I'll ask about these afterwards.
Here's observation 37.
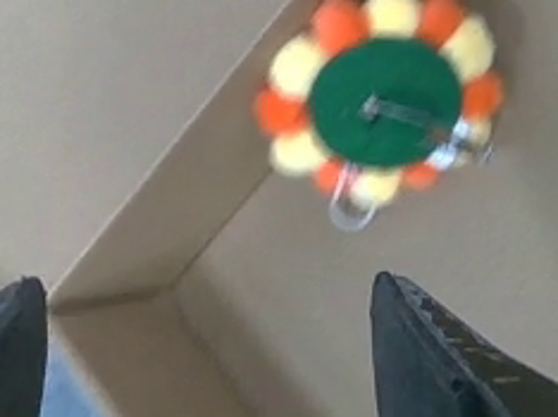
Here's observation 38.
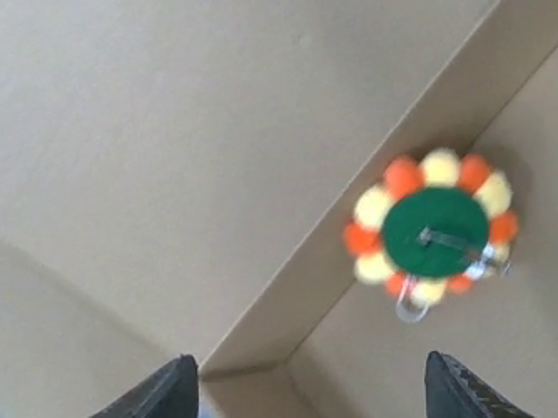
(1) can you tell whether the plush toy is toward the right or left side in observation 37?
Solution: right
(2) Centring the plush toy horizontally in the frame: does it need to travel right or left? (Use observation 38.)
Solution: left
